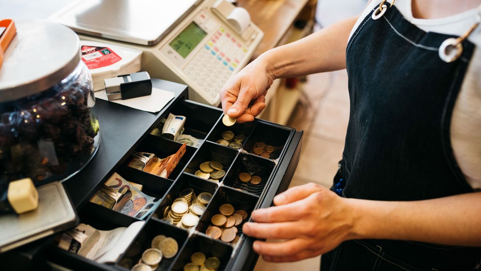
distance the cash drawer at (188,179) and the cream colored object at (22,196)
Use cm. 24.2 centimeters.
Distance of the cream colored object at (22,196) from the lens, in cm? 64.5 centimeters.
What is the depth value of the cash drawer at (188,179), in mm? 794 millimeters.
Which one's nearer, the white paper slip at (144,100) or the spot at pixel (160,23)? The white paper slip at (144,100).
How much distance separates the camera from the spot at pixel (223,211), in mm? 791 millimeters.
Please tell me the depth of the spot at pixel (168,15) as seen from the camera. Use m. 1.089 meters.
